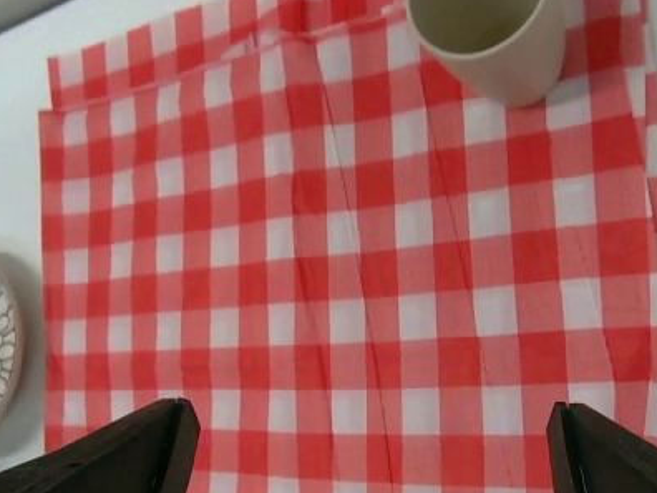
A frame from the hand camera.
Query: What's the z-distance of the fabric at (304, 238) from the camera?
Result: Approx. 0.481 m.
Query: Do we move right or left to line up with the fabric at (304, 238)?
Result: Left.
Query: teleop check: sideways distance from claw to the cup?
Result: Right 0.058 m.
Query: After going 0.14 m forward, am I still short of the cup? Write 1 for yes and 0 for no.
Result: 1
